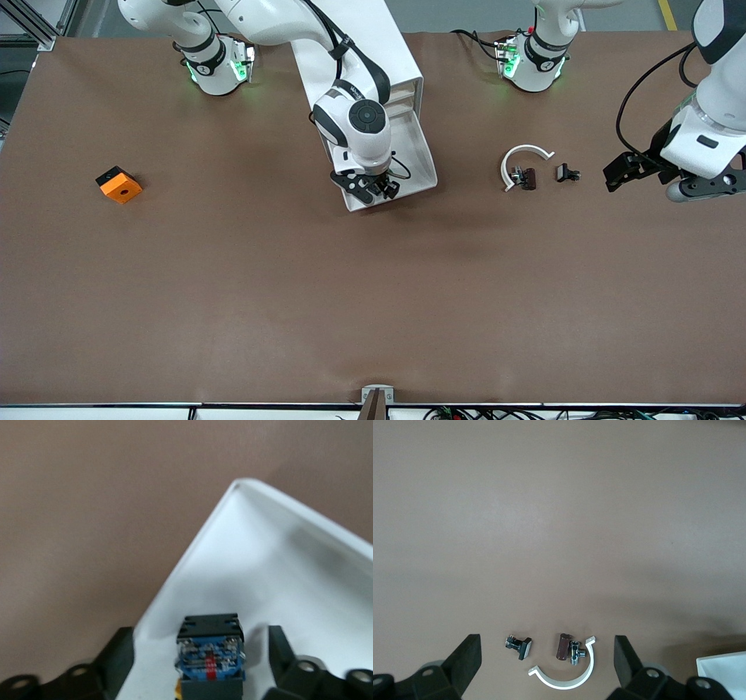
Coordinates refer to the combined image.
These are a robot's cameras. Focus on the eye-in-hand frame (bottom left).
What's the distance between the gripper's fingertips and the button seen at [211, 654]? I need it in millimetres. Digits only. 16
